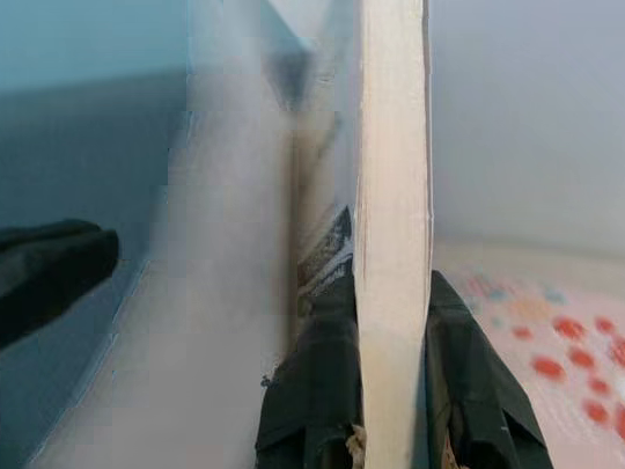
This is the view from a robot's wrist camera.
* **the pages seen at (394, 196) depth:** 8.8 cm.
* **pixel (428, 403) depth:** 7.5 cm.
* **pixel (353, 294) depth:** 8.6 cm.
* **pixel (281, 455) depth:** 6.3 cm.
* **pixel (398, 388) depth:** 7.8 cm.
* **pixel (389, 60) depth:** 9.7 cm.
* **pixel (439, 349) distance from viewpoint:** 7.5 cm.
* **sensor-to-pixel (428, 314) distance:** 8.2 cm.
